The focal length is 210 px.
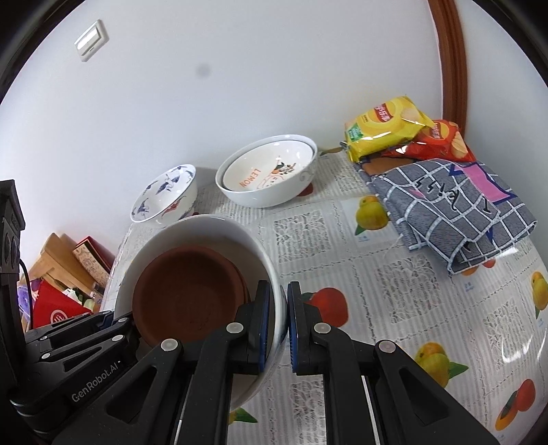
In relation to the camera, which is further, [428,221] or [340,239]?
[340,239]

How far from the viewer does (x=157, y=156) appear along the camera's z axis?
0.438 meters

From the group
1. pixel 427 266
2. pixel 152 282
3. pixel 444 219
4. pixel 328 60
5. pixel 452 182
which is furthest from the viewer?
pixel 328 60

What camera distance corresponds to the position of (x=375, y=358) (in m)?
0.061

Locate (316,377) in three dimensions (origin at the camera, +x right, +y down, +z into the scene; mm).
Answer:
(41, 154, 186)

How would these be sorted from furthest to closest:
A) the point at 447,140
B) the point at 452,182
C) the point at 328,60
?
the point at 328,60 → the point at 447,140 → the point at 452,182

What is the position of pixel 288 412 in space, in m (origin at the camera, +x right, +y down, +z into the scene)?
(0.011, 0.191, 0.166)

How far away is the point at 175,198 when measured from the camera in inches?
18.50

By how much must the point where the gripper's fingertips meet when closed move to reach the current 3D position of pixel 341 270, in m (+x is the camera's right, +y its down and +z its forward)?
(0.080, 0.011, 0.132)

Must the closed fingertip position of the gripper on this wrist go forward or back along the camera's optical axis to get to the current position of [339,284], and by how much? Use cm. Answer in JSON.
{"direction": "forward", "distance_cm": 12.1}

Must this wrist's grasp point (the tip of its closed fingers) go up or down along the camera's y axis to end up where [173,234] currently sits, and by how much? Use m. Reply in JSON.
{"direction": "up", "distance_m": 0.036}

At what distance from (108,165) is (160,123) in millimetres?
214

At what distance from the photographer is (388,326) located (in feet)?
0.649

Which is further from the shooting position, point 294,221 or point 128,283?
point 294,221

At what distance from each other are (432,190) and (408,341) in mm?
216

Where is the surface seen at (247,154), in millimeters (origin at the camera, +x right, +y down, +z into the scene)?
(-67, -172, 433)

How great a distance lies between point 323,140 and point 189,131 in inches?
12.26

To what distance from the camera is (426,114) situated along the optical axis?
1.305 ft

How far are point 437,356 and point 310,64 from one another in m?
0.526

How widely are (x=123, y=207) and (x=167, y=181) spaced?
22.1 centimetres

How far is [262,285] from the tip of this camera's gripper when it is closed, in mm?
30

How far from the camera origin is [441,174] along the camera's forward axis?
0.820ft

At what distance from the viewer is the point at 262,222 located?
1.172 feet

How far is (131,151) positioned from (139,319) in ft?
1.644

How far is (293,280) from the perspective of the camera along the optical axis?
0.897ft

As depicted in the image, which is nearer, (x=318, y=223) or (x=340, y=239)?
(x=340, y=239)

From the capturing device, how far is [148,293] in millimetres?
111
